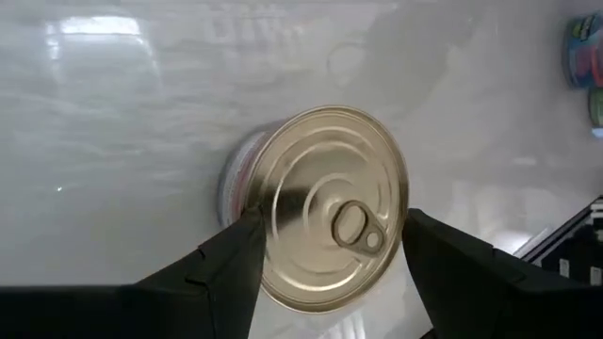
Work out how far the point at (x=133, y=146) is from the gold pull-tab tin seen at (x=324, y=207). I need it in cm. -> 8.4 cm.
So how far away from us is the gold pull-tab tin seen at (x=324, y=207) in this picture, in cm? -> 11.7 cm.
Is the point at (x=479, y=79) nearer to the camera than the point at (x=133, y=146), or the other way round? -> The point at (x=133, y=146).
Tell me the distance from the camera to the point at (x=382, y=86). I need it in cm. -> 19.3 cm.
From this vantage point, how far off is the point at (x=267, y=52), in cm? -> 15.2 cm.
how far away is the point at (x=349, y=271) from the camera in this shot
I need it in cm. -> 12.3 cm.
